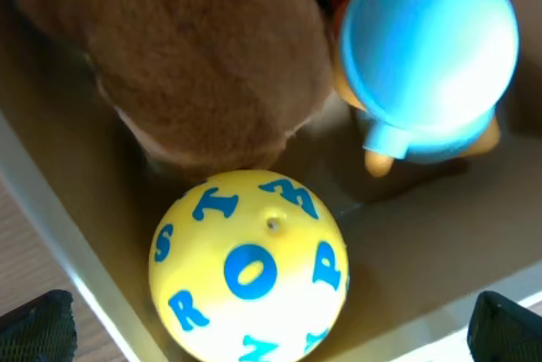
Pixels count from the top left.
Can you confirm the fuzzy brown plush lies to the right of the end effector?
no
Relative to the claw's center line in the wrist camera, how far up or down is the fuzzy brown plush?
up by 0.060 meters
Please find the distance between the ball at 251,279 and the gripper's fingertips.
0.014 meters
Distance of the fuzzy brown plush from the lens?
0.113 meters
